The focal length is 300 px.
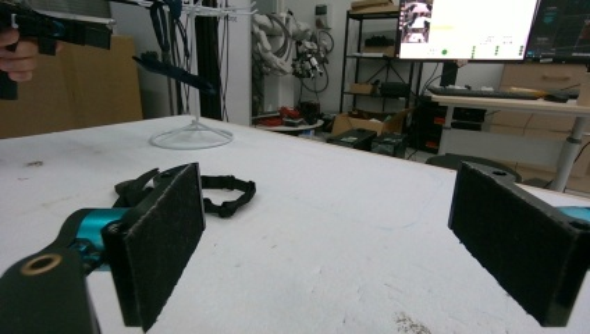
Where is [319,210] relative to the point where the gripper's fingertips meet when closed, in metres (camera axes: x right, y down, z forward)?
(0.014, 0.036, 0.175)

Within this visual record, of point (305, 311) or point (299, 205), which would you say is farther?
point (299, 205)

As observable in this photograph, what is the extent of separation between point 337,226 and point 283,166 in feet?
0.52

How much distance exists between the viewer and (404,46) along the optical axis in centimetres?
158.3

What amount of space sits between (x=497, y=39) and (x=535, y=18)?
0.15m

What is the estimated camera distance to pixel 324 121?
3.22m

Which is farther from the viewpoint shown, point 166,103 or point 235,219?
point 166,103

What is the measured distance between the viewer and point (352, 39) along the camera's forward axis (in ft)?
10.34

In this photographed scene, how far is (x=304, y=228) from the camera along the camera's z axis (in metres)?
0.26

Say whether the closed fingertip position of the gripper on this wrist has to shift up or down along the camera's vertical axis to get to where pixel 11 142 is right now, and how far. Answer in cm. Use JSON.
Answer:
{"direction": "up", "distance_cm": 4.4}

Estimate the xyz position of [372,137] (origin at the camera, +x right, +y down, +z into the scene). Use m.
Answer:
(0.460, -0.175, 1.813)

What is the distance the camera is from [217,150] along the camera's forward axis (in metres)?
0.46

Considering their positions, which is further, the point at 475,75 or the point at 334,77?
the point at 334,77

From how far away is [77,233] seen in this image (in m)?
0.07

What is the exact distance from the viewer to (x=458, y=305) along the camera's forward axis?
179mm

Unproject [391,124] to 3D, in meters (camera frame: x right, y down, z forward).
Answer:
(0.806, -0.349, 2.530)

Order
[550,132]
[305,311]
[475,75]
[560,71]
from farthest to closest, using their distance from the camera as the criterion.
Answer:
[475,75] > [550,132] > [560,71] > [305,311]

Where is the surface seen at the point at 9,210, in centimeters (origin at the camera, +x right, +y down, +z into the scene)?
(-25.6, 4.0, 26.9)

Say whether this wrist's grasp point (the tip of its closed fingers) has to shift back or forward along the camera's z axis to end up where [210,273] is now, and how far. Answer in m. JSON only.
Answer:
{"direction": "forward", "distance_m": 0.087}

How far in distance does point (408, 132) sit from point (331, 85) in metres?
1.08

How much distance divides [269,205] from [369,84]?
290.4 centimetres

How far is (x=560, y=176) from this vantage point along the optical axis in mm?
1491

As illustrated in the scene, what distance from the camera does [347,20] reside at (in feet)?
9.17

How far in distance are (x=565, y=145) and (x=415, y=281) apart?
69.55 inches

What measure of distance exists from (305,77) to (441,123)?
1.31 m

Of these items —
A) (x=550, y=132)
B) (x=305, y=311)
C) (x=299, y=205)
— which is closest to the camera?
(x=305, y=311)

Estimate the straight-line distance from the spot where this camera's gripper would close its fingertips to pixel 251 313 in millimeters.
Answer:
101
